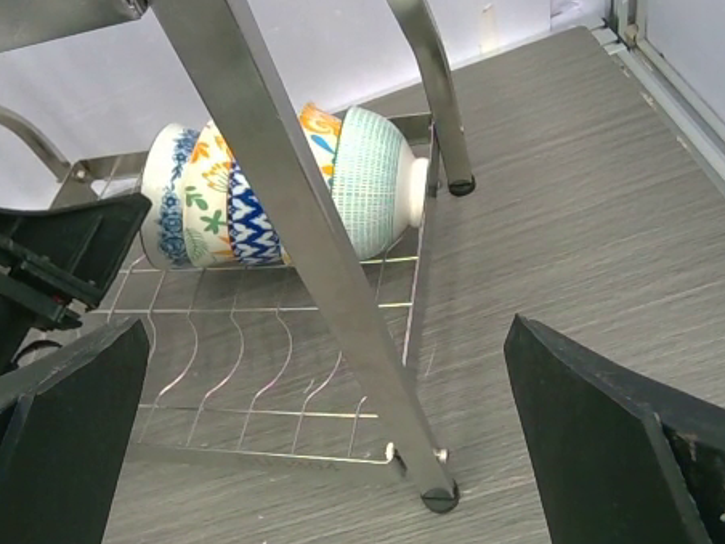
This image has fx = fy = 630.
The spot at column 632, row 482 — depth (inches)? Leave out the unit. 3.6
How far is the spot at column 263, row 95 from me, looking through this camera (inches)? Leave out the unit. 6.2
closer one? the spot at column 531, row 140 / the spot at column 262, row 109 spot at column 262, row 109
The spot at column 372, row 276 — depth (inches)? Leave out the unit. 20.0
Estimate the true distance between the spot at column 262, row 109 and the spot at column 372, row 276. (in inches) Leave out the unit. 13.8
